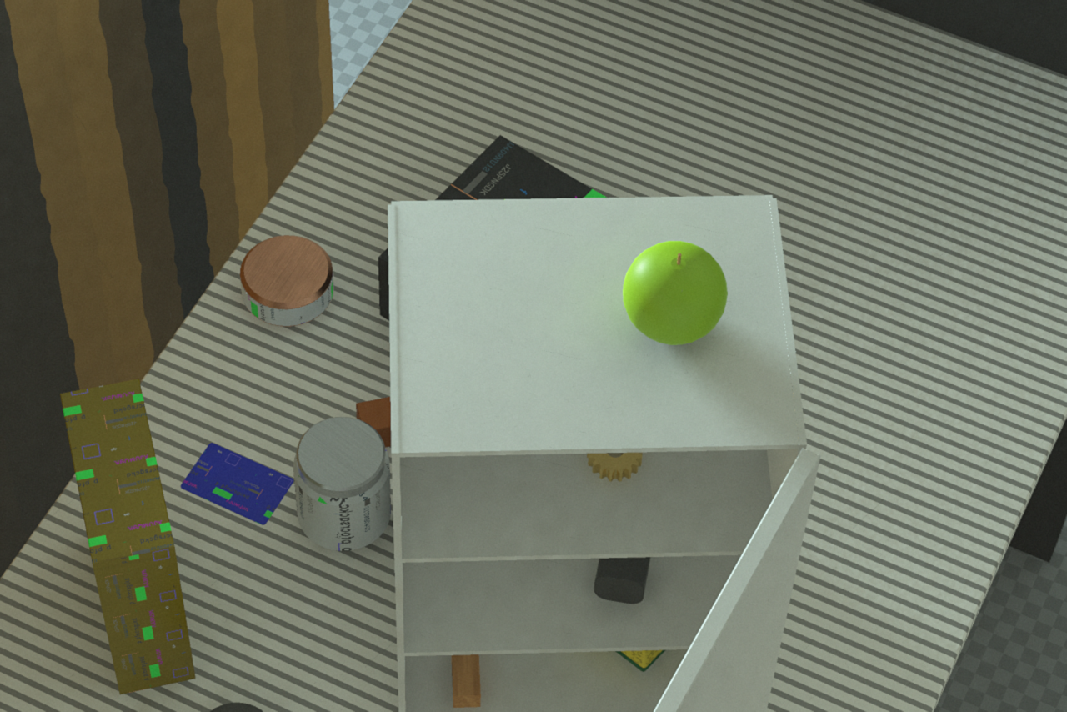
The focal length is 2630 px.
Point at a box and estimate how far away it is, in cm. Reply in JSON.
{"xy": [128, 535], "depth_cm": 203.3}
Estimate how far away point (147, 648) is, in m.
2.140
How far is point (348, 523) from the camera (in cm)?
223.5
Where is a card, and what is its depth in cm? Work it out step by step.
Location: (237, 483)
Edge pixels: (194, 464), (279, 502)
Size in the image = √((279 − 194)² + (502 − 464)²) = 93 px
True size ≈ 8.5 cm
Distance = focal length × true size / size in the image = 2630 × 8.5 / 93 = 240.4 cm
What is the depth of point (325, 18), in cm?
311.8
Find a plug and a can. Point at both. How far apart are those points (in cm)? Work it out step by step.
Plug: pixel (622, 579), depth ≈ 205.7 cm
Can: pixel (287, 280), depth ≈ 240.2 cm
Difference in the image plane ≈ 38.1 cm
Depth difference = 240.2 − 205.7 = 34.5 cm
Straight-line distance = √(difference in the image plane² + depth difference²) = √(38.1² + 34.5²) = 51.4 cm
